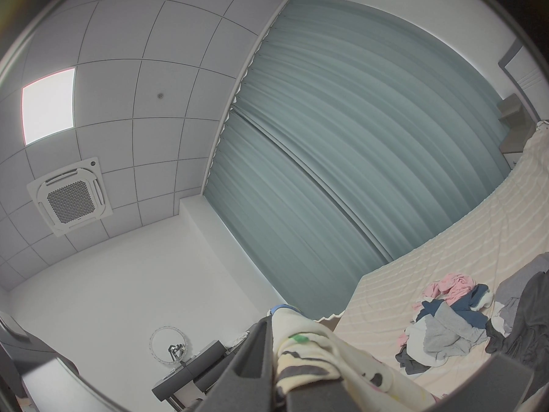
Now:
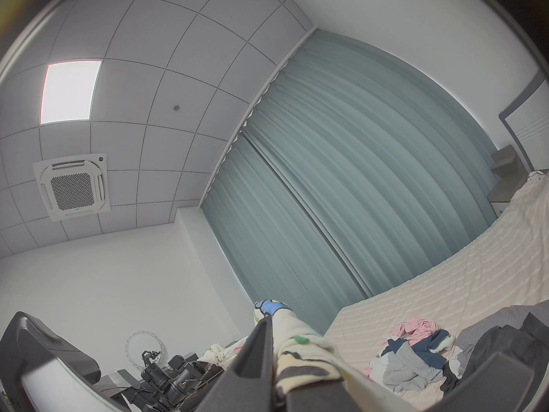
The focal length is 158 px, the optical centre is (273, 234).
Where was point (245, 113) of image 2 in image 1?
[233, 89]
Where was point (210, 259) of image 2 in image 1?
[221, 245]
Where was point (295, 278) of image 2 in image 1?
[310, 251]
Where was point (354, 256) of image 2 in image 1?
[369, 220]
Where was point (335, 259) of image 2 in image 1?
[349, 226]
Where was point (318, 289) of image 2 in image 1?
[335, 260]
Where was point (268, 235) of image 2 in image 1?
[277, 210]
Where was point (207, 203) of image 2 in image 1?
[209, 189]
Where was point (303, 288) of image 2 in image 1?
[319, 261]
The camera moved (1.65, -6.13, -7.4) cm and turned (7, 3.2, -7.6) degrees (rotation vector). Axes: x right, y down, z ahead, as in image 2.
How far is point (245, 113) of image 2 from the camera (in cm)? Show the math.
Match in image 1: (233, 89)
Lens distortion: too large to triangulate
Depth by eye ≈ 177.9 cm
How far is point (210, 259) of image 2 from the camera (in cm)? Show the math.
Match in image 1: (221, 245)
Lens distortion: small
Corrected for the turn = (221, 245) rotated by (-7, -3.2, 7.6) degrees = (208, 257)
Parallax in x = 208 − 210 = -2 px, too small to triangulate
Depth by eye ≈ 238.8 cm
